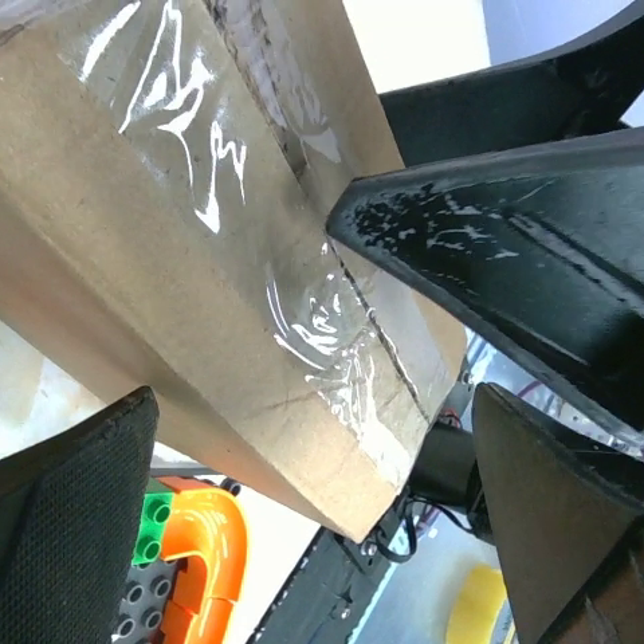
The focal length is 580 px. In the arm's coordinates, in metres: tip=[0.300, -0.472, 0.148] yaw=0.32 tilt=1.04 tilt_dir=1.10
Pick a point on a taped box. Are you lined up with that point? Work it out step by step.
Taped box: pixel (105, 148)
Spot straight below the gripper: (304, 393)
Gap right in the picture ≈ -0.052 m
Gap up in the picture ≈ 0.059 m
Picture right, in the arm's axes = (cos(yaw), sin(yaw)) = (cos(0.32), sin(0.32)) = (0.949, 0.315)
Picture up, in the arm's axes = (-sin(yaw), cos(yaw)) = (-0.315, 0.949)
Move = gap right × picture right + gap up × picture up = -0.052 × (0.949, 0.315) + 0.059 × (-0.315, 0.949) = (-0.068, 0.040) m
Goal = tip + move = (0.300, -0.472) + (-0.068, 0.040) = (0.232, -0.432) m
Length of the move = √((-0.068)² + 0.040²) = 0.079 m
Lined up (within 0.02 m)? 0.079 ≥ 0.02, so no
